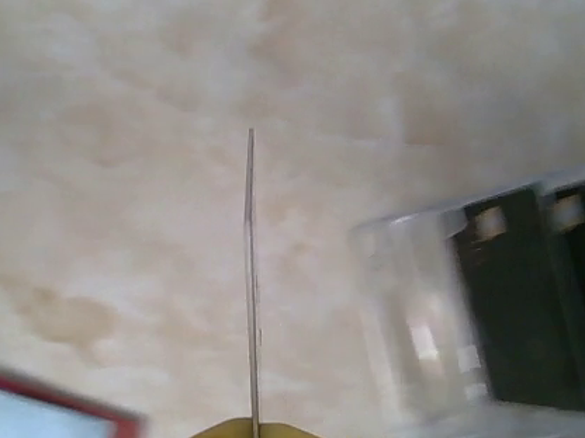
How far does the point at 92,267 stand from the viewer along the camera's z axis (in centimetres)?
25.4

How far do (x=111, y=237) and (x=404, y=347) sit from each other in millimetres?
149

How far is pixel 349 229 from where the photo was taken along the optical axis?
27.3 centimetres

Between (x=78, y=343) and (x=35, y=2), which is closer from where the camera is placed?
(x=78, y=343)

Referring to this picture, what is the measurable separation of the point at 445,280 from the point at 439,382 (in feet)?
0.162

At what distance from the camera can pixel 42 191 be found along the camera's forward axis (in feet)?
0.841

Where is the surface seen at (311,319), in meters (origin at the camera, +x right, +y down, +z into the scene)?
(0.009, 0.048, 0.264)

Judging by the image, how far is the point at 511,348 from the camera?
0.760ft

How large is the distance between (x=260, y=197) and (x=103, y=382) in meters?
0.114

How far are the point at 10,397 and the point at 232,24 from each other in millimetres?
207

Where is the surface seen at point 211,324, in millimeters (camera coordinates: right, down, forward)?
(-38, 50, 257)

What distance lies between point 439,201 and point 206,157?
11.7 cm

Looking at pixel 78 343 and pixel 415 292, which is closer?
pixel 78 343

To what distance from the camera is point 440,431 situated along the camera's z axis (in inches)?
10.32

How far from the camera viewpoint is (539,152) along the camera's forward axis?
0.291 meters

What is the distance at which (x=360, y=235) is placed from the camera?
27.3cm

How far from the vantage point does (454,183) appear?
0.283 metres

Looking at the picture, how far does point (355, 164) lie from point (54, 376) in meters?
0.175

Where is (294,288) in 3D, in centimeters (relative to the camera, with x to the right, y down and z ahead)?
(0.1, 3.3, 26.5)

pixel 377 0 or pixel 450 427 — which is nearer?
pixel 450 427

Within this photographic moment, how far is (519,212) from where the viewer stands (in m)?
0.211
